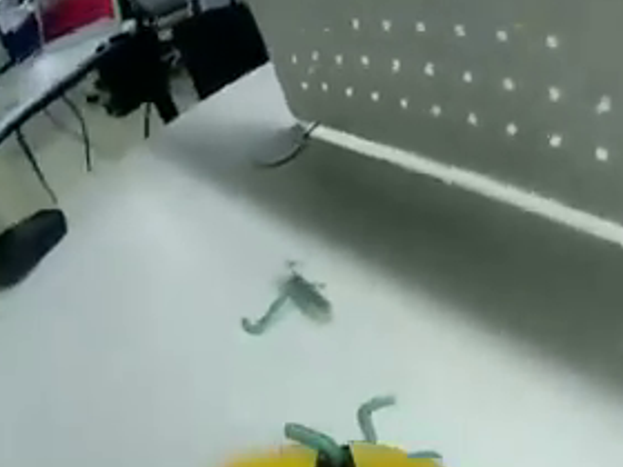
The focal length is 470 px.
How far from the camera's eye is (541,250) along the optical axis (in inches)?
8.87

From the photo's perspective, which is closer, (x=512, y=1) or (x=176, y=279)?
(x=512, y=1)

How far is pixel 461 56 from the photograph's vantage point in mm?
222

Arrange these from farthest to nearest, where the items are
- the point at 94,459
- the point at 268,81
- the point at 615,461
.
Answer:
the point at 268,81 > the point at 94,459 > the point at 615,461

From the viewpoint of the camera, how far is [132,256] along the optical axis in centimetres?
34.3

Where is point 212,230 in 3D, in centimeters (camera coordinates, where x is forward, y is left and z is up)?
(33.4, 7.1, 0.2)

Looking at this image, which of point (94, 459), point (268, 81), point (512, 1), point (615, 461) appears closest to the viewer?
point (615, 461)

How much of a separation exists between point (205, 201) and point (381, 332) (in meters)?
0.201

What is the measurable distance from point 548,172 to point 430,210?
76 mm

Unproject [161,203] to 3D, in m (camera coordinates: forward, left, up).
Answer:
(0.391, 0.129, 0.025)

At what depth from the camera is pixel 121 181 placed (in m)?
0.458

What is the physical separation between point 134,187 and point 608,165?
0.396 metres

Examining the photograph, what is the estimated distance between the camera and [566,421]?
157mm

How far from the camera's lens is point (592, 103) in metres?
0.178

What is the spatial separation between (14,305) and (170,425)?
234mm

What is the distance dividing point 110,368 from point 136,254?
10.7 cm

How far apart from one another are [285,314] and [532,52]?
18.2 centimetres

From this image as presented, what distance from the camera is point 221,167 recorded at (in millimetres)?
403

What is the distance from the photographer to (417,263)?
0.248 metres

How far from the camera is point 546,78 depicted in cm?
19.0

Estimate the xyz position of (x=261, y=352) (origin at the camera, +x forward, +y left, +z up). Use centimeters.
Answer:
(23.6, 2.6, -6.1)

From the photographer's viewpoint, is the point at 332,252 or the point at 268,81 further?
the point at 268,81
